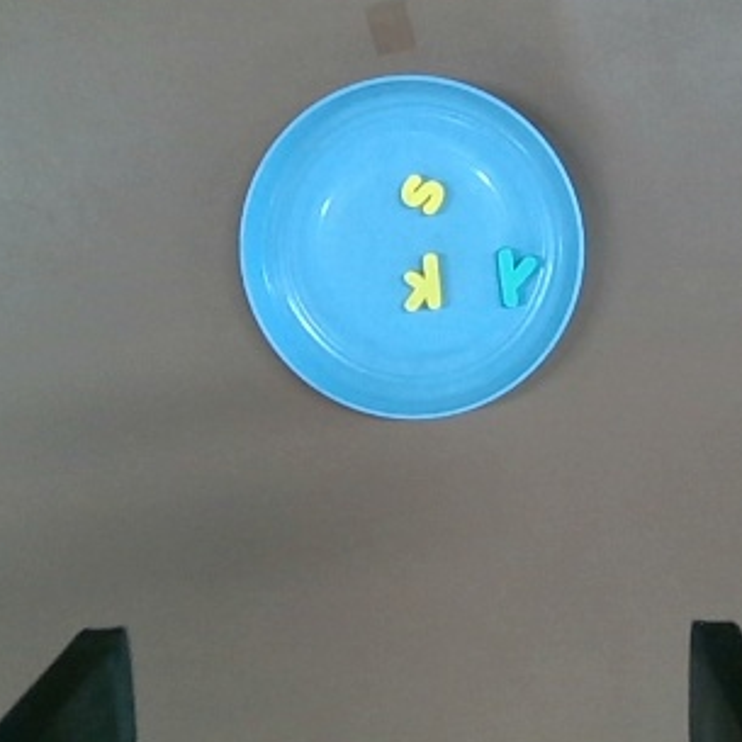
How much is the width of the blue plate seen at (x=409, y=227) (millimetres)? Digits only.

197

Let me know the depth of the blue plate seen at (x=409, y=227). I need it in millimetres. Digits only.

558

